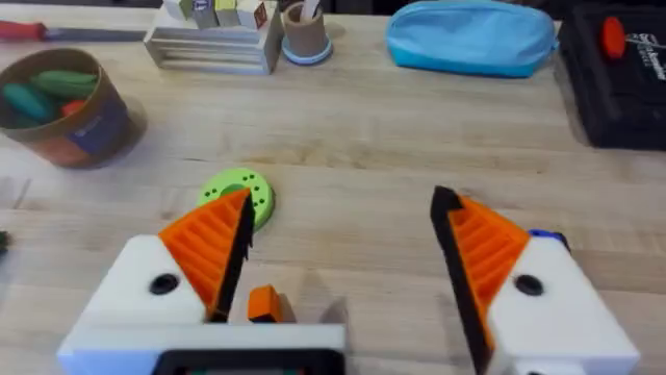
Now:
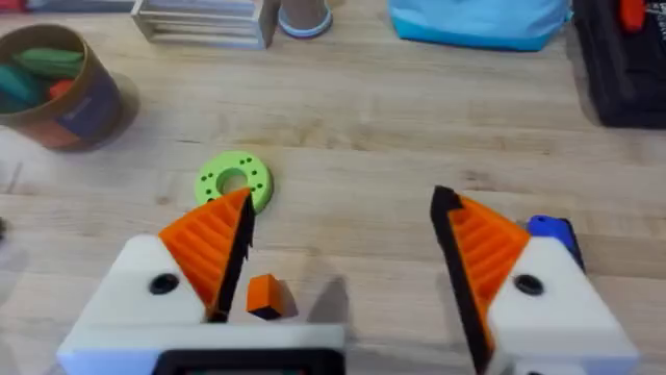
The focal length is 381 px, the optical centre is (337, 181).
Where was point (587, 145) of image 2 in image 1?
[578, 164]
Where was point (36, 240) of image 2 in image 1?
[40, 253]
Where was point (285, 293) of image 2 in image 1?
[285, 306]
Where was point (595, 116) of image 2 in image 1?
[584, 137]
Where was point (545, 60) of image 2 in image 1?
[535, 86]
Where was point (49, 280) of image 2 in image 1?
[49, 293]
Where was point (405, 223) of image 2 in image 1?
[404, 238]
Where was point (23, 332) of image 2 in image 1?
[20, 346]
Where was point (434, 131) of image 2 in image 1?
[431, 151]
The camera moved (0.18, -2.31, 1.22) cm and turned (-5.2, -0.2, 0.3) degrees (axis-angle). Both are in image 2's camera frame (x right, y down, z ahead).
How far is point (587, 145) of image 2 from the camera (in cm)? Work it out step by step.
Match in image 1: (578, 164)
Lens distortion: small
Corrected for the turn = (578, 164) rotated by (5.2, 0.2, -0.3) degrees = (582, 128)
Parallax in y = 128 - 145 = -17 px
Pixels from centre = 128 - 181 = -53 px
Depth = (focal length × move down - pixels from centre × move ahead) / parallax = (381 × (-2.31) - (-53) × 1.22) / (-17) = (-880.11 - (-64.66)) / (-17) = -815.45 / (-17) = 48.0 cm
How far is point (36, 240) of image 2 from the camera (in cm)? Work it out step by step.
Match in image 1: (40, 253)
Lens distortion: small
Corrected for the turn = (40, 253) rotated by (5.2, 0.2, -0.3) degrees = (46, 219)
Parallax in y = 219 - 240 = -21 px
Pixels from centre = 219 - 181 = 38 px
Depth = (focal length × move down - pixels from centre × move ahead) / parallax = (381 × (-2.31) - 38 × 1.22) / (-21) = (-880.11 - 46.36) / (-21) = -926.47 / (-21) = 44.1 cm
